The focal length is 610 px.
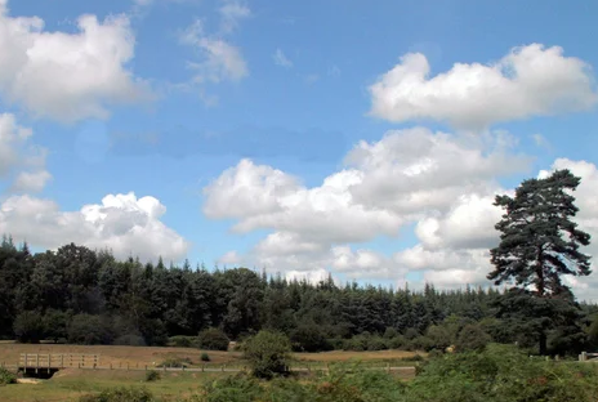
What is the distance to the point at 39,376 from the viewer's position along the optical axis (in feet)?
157

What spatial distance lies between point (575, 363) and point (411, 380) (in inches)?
133

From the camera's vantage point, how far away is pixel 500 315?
45.3m

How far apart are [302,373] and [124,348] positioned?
43245mm

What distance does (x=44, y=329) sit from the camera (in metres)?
77.4

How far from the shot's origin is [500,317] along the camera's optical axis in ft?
149

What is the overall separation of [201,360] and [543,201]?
37826 millimetres

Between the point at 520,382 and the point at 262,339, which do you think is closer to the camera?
the point at 520,382

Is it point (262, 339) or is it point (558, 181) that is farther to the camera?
point (558, 181)

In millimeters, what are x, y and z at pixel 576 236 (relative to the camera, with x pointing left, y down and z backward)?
(-19568, 2527, -44491)

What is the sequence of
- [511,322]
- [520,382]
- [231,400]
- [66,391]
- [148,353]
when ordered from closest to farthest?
[520,382]
[231,400]
[66,391]
[511,322]
[148,353]

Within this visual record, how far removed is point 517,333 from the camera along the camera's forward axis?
141ft

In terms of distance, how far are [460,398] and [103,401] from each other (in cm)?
918

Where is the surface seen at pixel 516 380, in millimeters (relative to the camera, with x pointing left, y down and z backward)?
(-3859, 3207, -11103)

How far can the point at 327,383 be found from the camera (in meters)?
11.6

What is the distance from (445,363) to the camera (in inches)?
525

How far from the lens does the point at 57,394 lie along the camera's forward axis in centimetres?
2629

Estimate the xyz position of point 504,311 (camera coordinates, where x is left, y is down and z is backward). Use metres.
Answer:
(-14.74, 7.94, -44.88)

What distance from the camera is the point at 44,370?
4892 centimetres

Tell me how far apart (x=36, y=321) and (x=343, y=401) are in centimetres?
7473

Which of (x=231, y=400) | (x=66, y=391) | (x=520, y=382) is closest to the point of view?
(x=520, y=382)

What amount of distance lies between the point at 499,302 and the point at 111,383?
27255mm

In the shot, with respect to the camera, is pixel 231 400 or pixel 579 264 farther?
pixel 579 264
